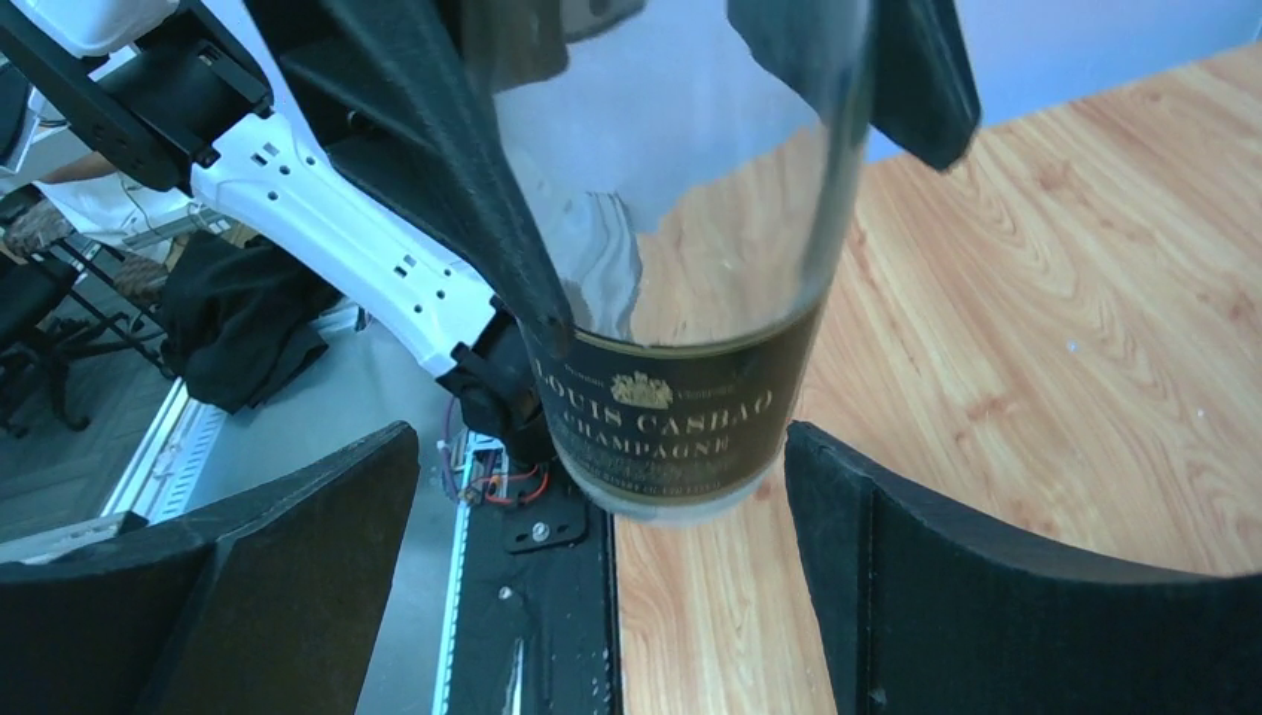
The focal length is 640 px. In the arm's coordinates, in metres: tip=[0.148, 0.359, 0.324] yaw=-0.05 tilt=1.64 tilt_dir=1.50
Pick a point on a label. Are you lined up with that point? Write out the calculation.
Label: pixel (668, 416)
Going straight down, the gripper lands at: (599, 438)
Offset right in the image ≈ 0.017 m
Offset up in the image ≈ 0.003 m
Image right, in the arm's axes = (cos(yaw), sin(yaw)) = (cos(-0.05), sin(-0.05)) = (0.999, -0.050)
Image up, in the arm's axes = (-sin(yaw), cos(yaw)) = (0.050, 0.999)
Move = offset right * image right + offset up * image up = 0.017 * (0.999, -0.050) + 0.003 * (0.050, 0.999) = (0.017, 0.002) m
Target = tip + move = (0.148, 0.359) + (0.017, 0.002) = (0.165, 0.361) m
Length of the move = sqrt(0.017^2 + 0.002^2) = 0.017 m
Lined up (within 0.02 m)? 0.017 < 0.02, so yes
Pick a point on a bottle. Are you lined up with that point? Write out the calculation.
Bottle: pixel (680, 107)
Going straight down, the gripper lands at: (599, 438)
Offset right in the image ≈ 0.036 m
Offset up in the image ≈ 0.010 m
Image right, in the arm's axes = (cos(yaw), sin(yaw)) = (cos(-0.05), sin(-0.05)) = (0.999, -0.050)
Image up, in the arm's axes = (-sin(yaw), cos(yaw)) = (0.050, 0.999)
Move = offset right * image right + offset up * image up = 0.036 * (0.999, -0.050) + 0.010 * (0.050, 0.999) = (0.036, 0.008) m
Target = tip + move = (0.148, 0.359) + (0.036, 0.008) = (0.184, 0.367) m
Length of the move = sqrt(0.036^2 + 0.008^2) = 0.037 m
Lined up (within 0.02 m)? 0.037 >= 0.02, so no
